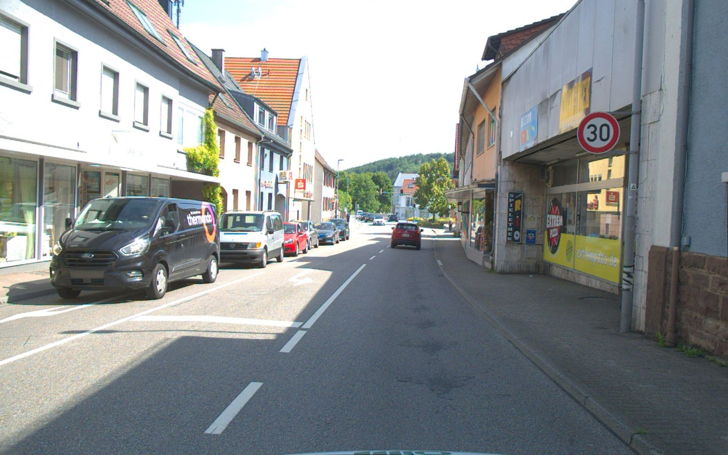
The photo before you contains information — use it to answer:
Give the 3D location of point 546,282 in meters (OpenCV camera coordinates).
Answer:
(4.80, 1.51, 16.65)

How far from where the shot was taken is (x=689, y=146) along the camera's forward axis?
8041mm

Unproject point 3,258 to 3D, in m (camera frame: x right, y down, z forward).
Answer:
(-8.83, 0.79, 14.73)

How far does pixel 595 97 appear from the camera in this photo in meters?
11.1

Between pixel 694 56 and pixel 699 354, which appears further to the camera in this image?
pixel 694 56

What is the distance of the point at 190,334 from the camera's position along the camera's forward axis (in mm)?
8103

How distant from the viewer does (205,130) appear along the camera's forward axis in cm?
2686

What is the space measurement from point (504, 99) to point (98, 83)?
41.5 feet

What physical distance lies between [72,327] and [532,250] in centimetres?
1514

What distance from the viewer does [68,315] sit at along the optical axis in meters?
9.85

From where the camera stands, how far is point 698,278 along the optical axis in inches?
301

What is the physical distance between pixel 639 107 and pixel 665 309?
2.94 metres

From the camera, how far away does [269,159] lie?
123ft

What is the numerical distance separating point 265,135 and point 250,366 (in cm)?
3075

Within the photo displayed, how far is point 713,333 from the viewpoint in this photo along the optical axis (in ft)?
23.9

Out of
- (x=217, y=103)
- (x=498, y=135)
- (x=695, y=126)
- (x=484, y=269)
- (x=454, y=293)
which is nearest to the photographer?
(x=695, y=126)

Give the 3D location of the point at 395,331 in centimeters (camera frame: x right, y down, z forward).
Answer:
(38, 152, 913)

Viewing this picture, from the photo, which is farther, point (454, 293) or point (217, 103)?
point (217, 103)

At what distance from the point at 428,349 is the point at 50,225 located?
11.9m

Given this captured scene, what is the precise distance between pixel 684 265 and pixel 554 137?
24.7ft

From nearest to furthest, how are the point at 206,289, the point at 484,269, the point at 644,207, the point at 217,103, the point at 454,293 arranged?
1. the point at 644,207
2. the point at 206,289
3. the point at 454,293
4. the point at 484,269
5. the point at 217,103

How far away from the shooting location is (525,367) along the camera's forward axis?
7057 mm
